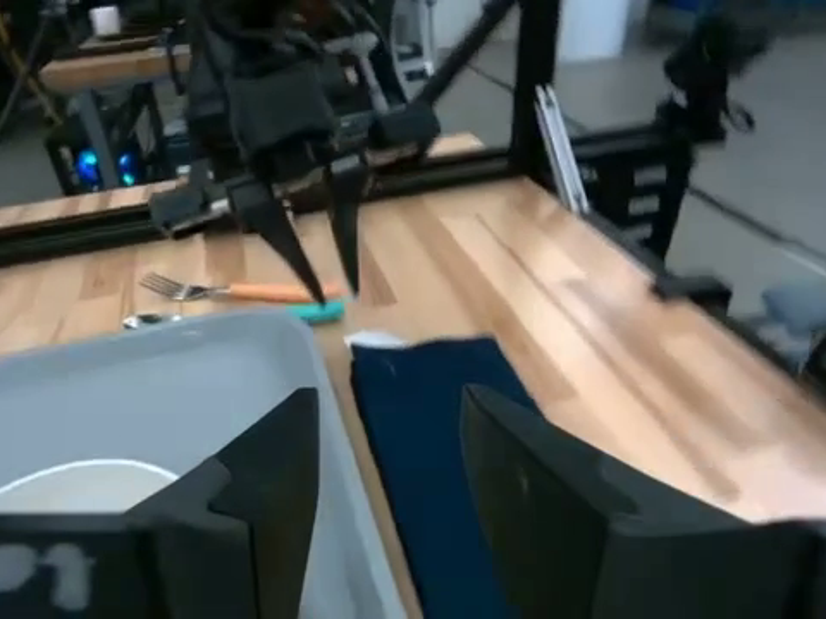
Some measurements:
Measured against the tray at (147, 394), the fork at (274, 293) falls to the right in the image.
Toward the tray at (147, 394), the fork at (274, 293) must move in the image in this vertical direction: down.
